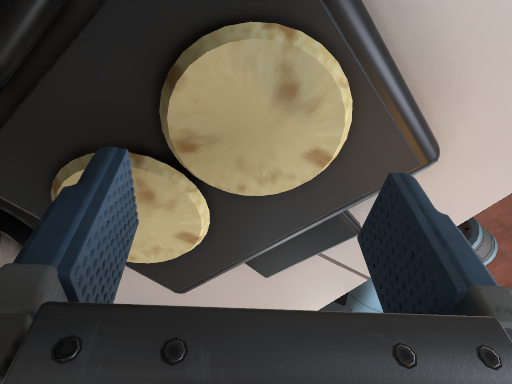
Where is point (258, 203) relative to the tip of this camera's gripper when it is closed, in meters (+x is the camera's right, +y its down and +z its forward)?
(0.001, 0.005, 0.090)

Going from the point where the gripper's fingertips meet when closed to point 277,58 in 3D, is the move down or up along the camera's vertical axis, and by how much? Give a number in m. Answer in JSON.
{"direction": "up", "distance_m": 0.061}

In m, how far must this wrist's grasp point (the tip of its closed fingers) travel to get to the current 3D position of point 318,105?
0.06

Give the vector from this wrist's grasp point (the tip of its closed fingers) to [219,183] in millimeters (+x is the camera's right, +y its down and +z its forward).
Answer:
(-22, -8, 61)

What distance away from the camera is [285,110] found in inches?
6.36

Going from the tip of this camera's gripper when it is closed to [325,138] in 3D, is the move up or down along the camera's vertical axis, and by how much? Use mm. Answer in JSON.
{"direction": "up", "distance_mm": 31}

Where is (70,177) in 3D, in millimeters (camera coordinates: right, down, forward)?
(-106, -8, 187)

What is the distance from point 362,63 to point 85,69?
135 mm

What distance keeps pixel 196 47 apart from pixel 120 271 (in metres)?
0.10

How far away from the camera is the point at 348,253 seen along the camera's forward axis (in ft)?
1.09

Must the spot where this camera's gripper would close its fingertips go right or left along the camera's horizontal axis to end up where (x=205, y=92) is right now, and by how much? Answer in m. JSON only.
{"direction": "left", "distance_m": 0.024}

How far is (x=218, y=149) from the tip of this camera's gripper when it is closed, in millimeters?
55

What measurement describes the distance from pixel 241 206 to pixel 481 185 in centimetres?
20.3

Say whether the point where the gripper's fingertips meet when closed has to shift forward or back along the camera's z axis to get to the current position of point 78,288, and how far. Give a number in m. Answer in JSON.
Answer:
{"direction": "back", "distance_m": 0.052}

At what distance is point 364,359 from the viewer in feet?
0.20

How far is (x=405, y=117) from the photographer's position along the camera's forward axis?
184 millimetres

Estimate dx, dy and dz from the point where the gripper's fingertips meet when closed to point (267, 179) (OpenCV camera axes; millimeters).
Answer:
(6, -10, 59)

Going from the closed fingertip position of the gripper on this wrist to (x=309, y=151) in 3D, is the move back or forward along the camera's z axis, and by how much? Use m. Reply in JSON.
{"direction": "forward", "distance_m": 0.046}

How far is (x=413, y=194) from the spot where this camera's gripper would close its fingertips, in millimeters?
57

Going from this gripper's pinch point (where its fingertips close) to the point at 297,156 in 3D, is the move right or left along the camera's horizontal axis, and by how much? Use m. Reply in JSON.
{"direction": "right", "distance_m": 0.022}
